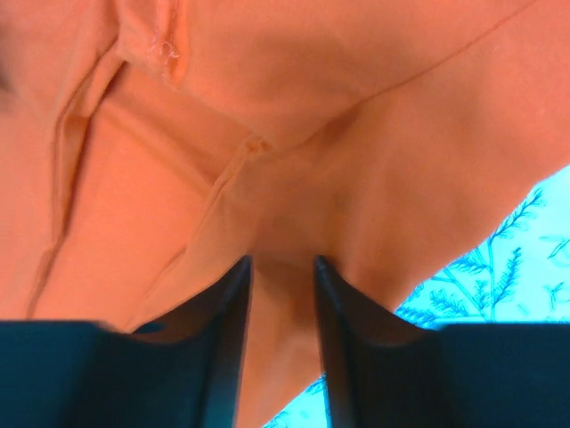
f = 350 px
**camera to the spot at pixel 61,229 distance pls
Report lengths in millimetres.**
177 millimetres

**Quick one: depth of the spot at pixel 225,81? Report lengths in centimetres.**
12.9 centimetres

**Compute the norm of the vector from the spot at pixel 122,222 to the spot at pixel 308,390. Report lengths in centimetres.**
12.6 centimetres

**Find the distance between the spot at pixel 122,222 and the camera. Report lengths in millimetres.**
169 millimetres

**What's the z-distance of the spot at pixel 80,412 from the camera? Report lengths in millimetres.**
33 millimetres

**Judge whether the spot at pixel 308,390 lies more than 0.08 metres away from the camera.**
yes

